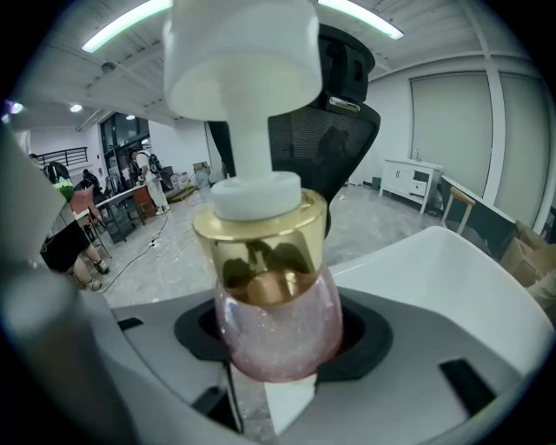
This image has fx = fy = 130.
Which is farther out, point (x=366, y=140) or point (x=393, y=201)?
point (x=393, y=201)

I need the depth offset of point (x=203, y=179) relative to point (x=211, y=283), please. Roughly is fine. Say it as you would aloud.
three hundred twenty-six centimetres

In this photo, does point (x=169, y=282) lie less than 200 centimetres from the point the shot was taken from?
yes

